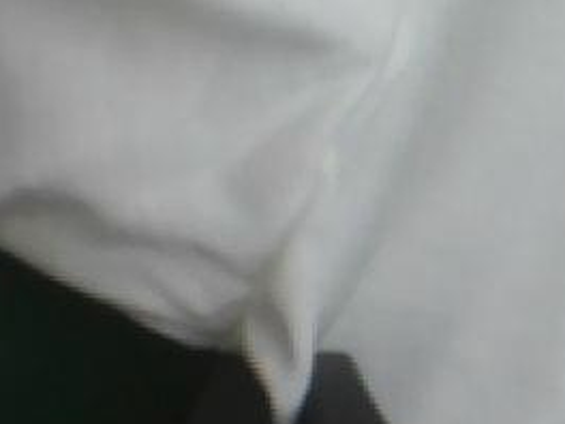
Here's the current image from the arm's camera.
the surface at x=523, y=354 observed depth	13 cm.
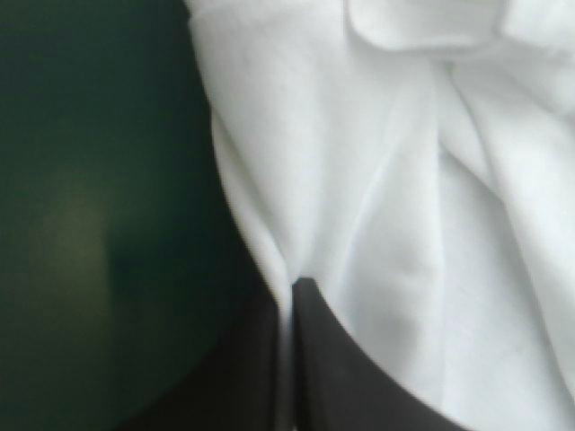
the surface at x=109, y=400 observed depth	15 cm.
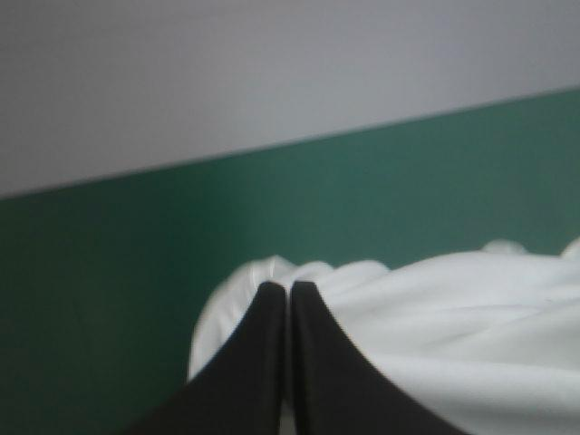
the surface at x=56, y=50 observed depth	65 cm.
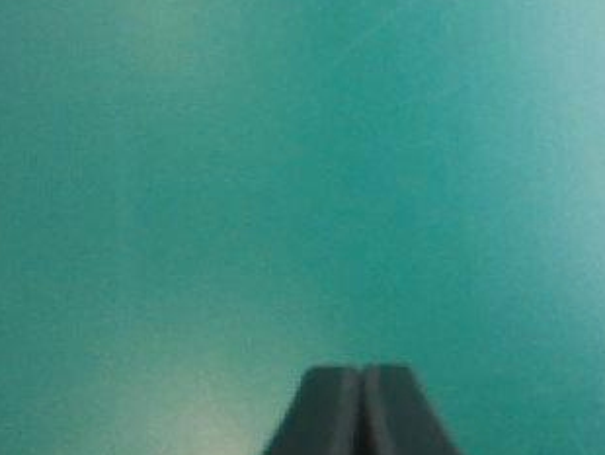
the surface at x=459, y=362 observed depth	35 cm.
